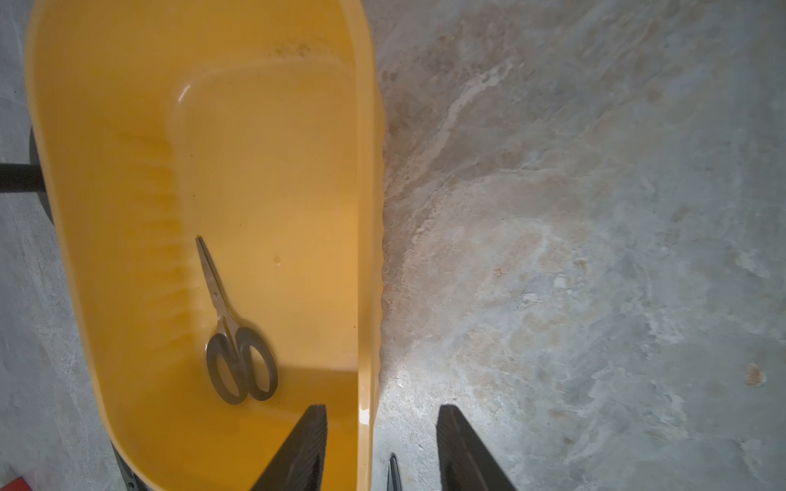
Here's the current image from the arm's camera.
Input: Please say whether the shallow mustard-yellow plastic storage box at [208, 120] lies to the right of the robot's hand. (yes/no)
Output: no
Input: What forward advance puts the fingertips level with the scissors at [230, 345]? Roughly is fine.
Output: around 10 centimetres
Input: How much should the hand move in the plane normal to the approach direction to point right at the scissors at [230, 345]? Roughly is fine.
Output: left: 12 centimetres / down: 6 centimetres
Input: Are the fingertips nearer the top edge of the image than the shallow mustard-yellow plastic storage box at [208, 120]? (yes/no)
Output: no
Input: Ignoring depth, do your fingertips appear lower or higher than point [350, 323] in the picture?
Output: lower
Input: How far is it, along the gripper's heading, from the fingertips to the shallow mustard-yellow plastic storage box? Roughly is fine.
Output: around 13 centimetres
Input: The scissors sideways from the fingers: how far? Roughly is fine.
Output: left: 12 centimetres
